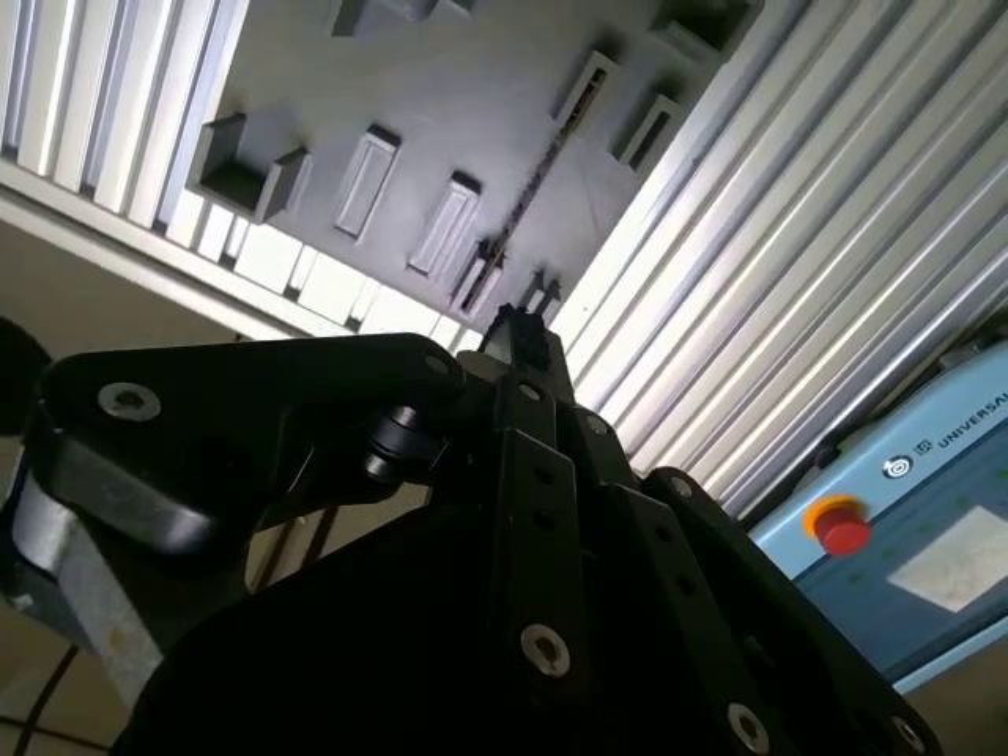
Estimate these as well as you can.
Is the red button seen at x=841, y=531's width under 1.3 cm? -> nope
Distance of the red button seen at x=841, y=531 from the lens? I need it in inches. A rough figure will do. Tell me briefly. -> The red button seen at x=841, y=531 lies at roughly 15 in from the camera.
